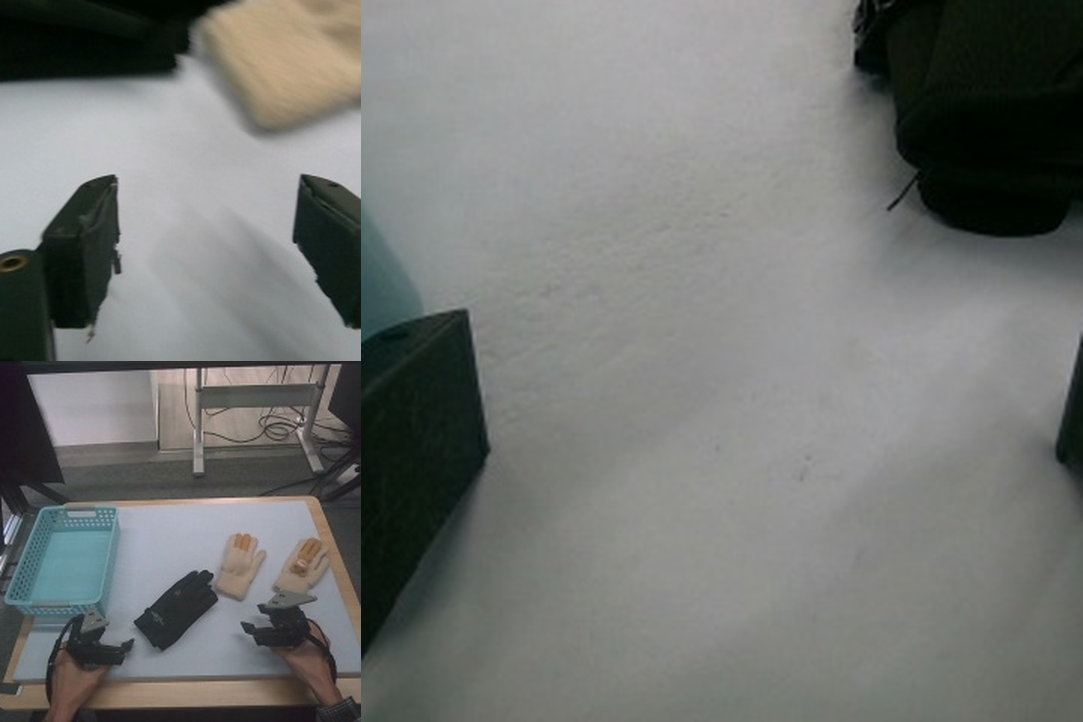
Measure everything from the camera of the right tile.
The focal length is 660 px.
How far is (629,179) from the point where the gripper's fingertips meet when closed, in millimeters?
47

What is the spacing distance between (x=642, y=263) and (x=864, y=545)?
0.059 meters

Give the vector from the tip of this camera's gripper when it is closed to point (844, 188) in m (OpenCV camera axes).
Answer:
(0.011, -0.034, 0.010)

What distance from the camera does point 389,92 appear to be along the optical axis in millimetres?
132

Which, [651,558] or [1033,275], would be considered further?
[1033,275]

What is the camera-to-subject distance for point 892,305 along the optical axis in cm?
10.9

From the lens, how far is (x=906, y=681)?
0.275 feet

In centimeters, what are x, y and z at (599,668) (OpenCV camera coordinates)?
(-1.6, 4.0, 8.4)

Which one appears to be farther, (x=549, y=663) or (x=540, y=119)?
(x=540, y=119)

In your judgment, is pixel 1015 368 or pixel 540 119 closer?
pixel 1015 368

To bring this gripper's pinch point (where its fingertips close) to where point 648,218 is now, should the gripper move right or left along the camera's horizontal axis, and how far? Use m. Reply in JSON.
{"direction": "left", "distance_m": 0.025}

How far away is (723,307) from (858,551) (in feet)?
0.144

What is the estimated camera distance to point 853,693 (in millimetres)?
83

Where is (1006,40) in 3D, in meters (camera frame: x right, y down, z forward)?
(0.044, -0.050, 0.100)

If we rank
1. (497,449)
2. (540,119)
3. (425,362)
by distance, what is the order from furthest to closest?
1. (540,119)
2. (497,449)
3. (425,362)

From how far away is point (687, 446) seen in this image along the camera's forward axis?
0.097m

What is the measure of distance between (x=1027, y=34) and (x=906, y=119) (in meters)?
0.021

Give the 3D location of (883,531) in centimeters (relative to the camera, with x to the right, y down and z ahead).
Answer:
(2.3, 2.4, 9.2)

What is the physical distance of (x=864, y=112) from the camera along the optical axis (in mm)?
131

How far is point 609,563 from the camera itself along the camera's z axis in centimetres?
9.0

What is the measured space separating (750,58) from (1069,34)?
62mm

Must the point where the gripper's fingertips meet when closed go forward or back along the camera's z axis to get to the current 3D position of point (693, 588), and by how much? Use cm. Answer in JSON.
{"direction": "back", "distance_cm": 2.3}

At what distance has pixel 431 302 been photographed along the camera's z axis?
109mm

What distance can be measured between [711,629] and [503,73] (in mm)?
115

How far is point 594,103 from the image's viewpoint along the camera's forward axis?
13.1cm

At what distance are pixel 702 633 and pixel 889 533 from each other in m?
0.029

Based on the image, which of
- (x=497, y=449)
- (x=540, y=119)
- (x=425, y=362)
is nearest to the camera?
(x=425, y=362)
